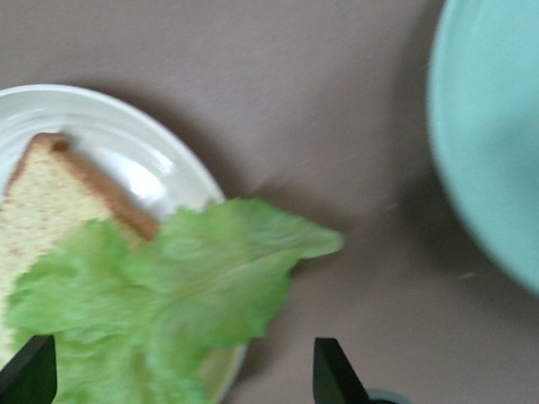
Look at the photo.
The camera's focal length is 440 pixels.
Which image direction, right or left, takes a centred tool toward the lettuce?
A: right
B: left

B

Suppose the picture is rotated 270 degrees clockwise. Is the lettuce then in the bottom or top half?
A: bottom
B: top

A

If I add a logo on one half, which half keeps it off the part of the mint-green plate @ [504, 67], right or left?
A: left
B: right

A

